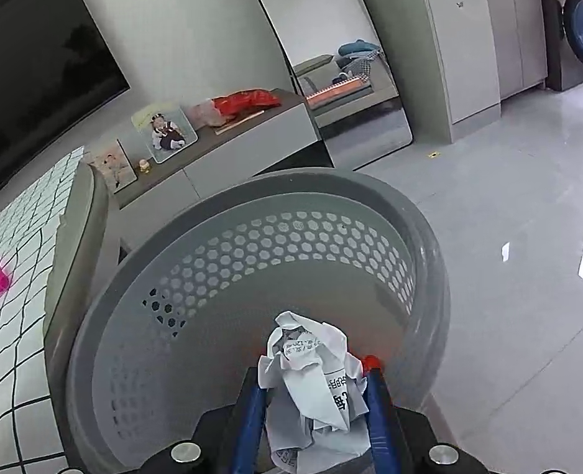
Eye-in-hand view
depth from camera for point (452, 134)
The camera is 1.552 meters from point (452, 134).
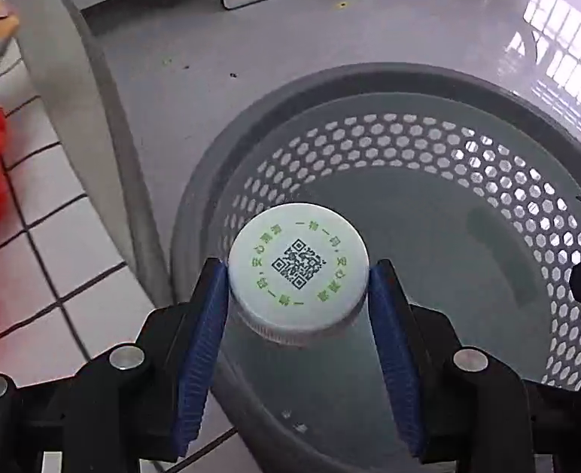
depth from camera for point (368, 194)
The camera is 0.363 meters from point (368, 194).
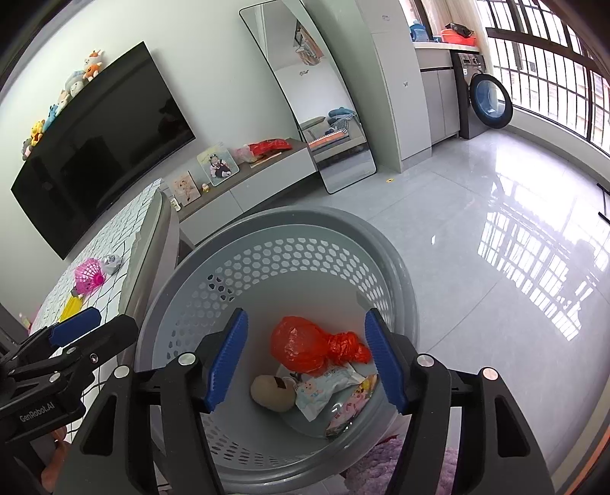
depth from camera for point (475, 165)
The camera is 1.267 meters from point (475, 165).
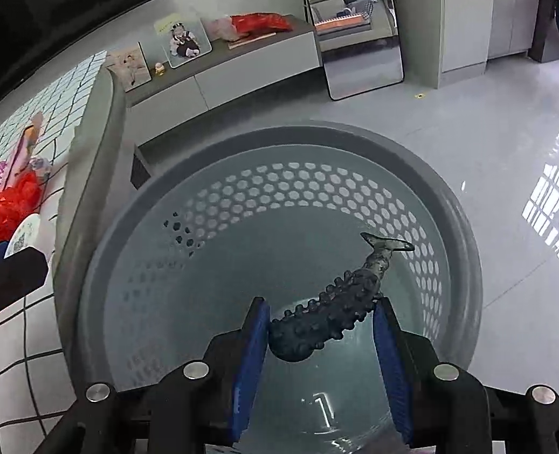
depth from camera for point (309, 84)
The camera is 1.616 meters from point (309, 84).
